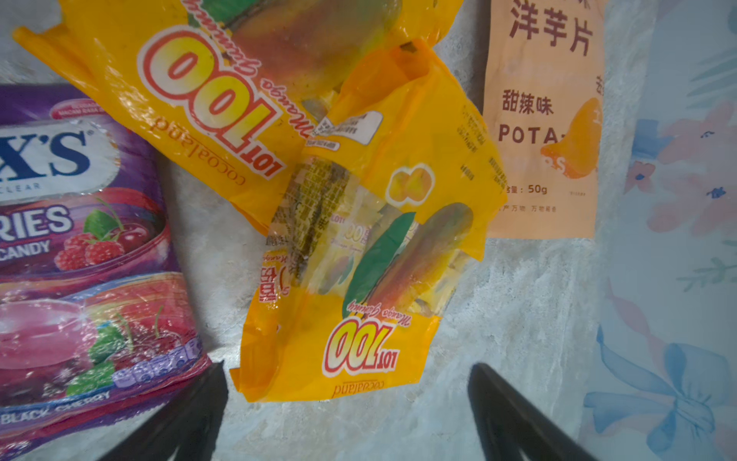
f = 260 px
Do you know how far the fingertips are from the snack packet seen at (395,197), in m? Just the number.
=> 0.065
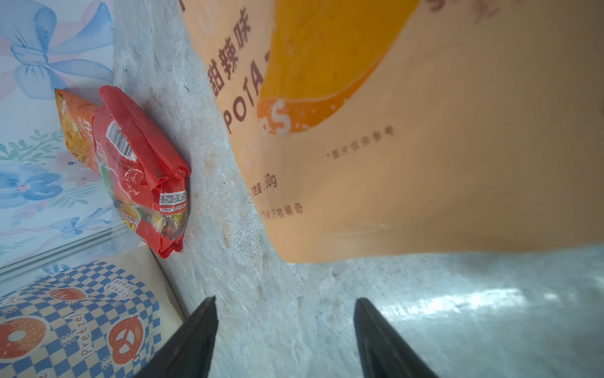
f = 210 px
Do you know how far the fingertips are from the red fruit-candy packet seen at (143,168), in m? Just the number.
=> 0.201
